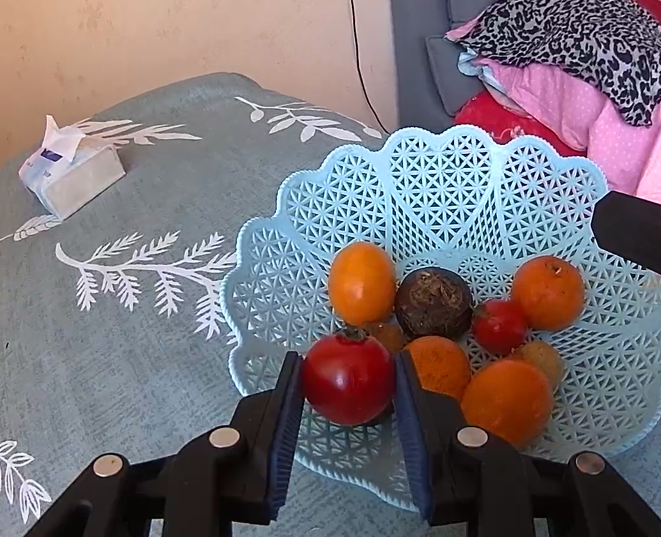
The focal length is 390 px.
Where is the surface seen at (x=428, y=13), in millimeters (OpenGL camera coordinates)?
(370, 992, -1262)

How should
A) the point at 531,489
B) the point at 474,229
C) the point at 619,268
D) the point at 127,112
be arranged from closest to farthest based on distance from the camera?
the point at 531,489 → the point at 619,268 → the point at 474,229 → the point at 127,112

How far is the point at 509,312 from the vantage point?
16.7 centimetres

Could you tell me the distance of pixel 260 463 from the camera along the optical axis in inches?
2.92

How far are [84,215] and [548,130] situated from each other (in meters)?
1.278

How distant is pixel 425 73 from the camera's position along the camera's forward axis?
4.470ft

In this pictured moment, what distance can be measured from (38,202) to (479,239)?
464 mm

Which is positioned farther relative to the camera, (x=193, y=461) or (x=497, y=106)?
(x=497, y=106)

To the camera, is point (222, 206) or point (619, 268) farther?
point (222, 206)

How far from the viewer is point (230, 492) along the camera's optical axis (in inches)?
2.64

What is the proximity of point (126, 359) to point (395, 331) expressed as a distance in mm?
155

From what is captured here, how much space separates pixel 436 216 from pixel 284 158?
0.162m

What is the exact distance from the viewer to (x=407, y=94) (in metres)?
1.494

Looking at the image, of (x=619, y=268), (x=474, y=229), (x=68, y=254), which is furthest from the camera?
(x=68, y=254)

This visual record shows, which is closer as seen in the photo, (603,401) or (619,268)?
(603,401)

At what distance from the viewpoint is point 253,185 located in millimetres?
320

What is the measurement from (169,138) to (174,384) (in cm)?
33.3

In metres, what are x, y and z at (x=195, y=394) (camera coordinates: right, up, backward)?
(-0.070, -0.065, -0.187)

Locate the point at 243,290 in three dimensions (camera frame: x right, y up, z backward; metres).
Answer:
(-0.040, -0.010, -0.177)

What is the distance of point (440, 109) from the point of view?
4.605 feet

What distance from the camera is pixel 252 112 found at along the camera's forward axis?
44.3 cm

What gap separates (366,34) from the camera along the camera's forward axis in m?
1.316

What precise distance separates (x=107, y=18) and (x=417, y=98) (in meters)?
1.183
